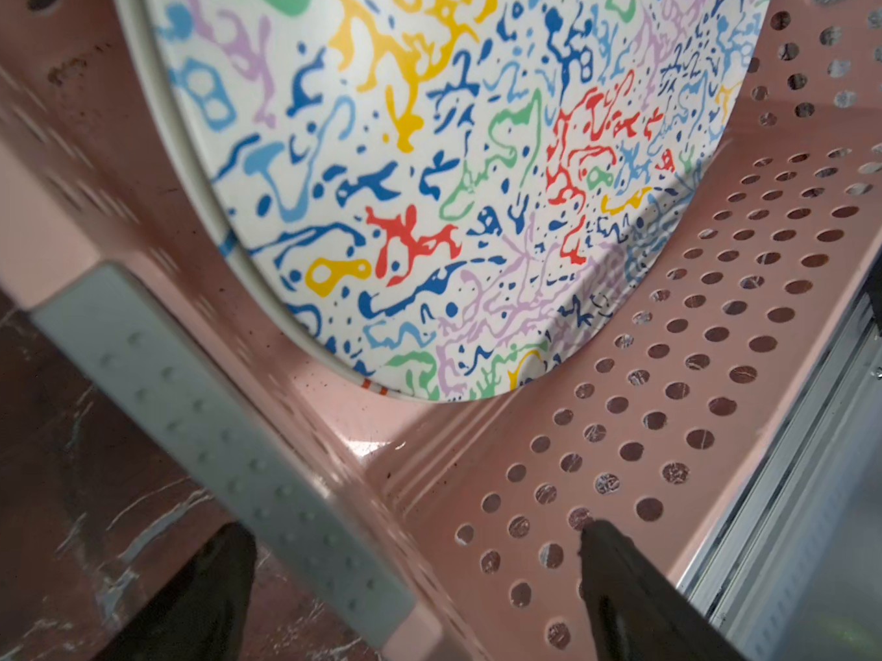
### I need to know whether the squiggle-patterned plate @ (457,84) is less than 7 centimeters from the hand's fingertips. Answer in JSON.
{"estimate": false}

